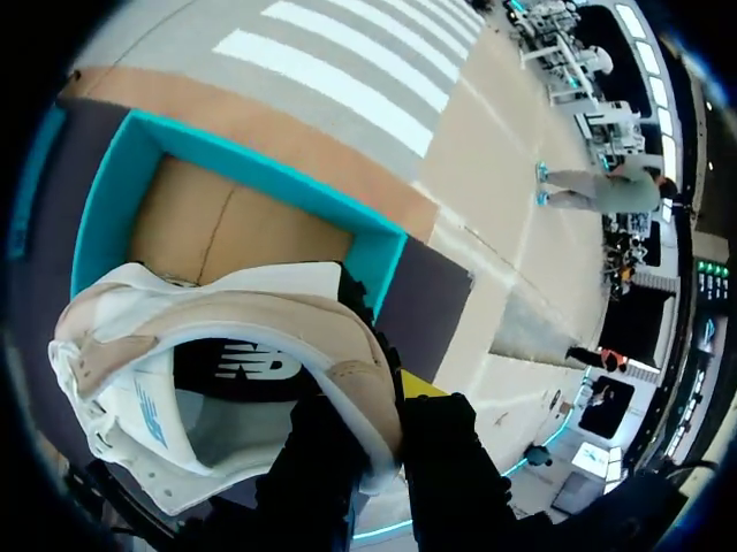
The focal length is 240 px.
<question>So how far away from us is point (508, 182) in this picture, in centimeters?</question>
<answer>Looks like 179.1 cm.</answer>
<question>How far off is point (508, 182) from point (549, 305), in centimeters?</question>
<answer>It comes to 178.6 cm.</answer>
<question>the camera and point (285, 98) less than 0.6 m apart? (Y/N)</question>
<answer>N.</answer>
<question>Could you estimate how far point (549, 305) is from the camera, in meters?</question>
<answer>It's about 2.617 m away.</answer>
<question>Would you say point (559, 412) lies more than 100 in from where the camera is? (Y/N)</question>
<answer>Y.</answer>
